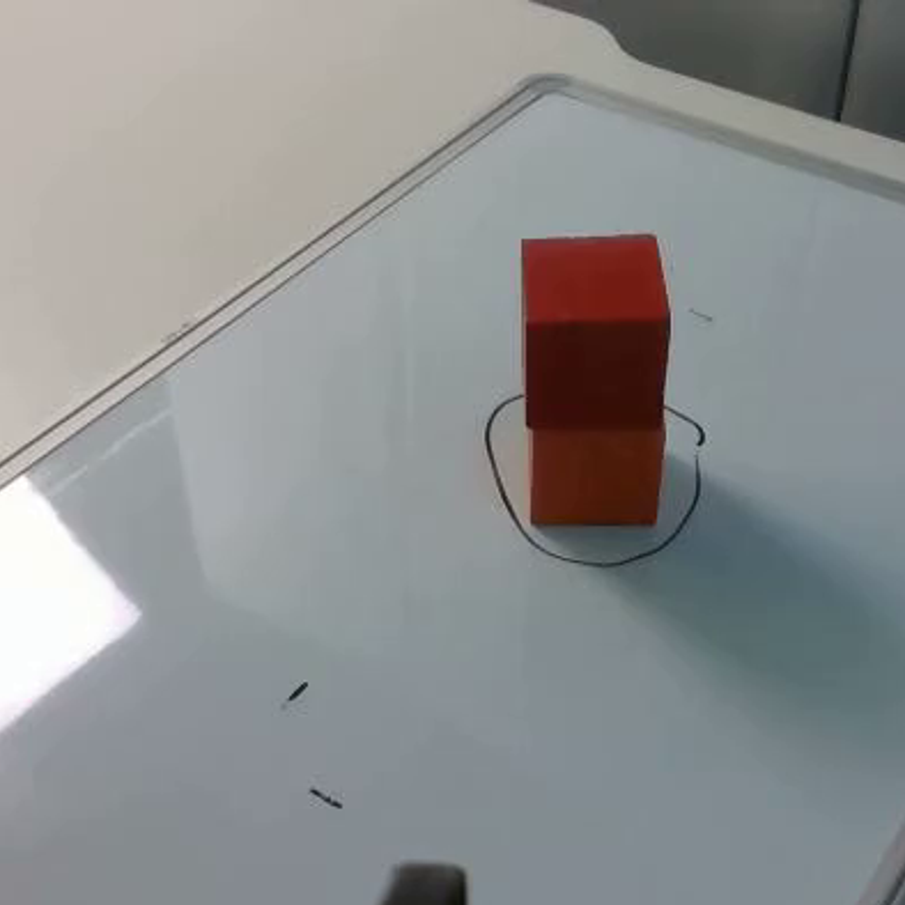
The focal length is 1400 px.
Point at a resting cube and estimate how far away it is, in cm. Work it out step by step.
Location: (593, 297)
Endpoints: (594, 238), (598, 426)
Apparent size = √((598 − 594)² + (426 − 238)²) = 188 px
True size ≈ 6.7 cm
Distance from the camera = focal length × true size / apparent size = 1400 × 6.7 / 188 = 49.9 cm
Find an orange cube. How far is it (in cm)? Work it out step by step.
Location: (593, 476)
Endpoints: (531, 475), (660, 475)
Apparent size = 660 − 531 = 129 px
True size ≈ 4.8 cm
Distance from the camera = focal length × true size / apparent size = 1400 × 4.8 / 129 = 52.1 cm
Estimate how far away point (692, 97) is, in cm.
78.2
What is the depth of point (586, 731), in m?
0.48
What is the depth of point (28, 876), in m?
0.44
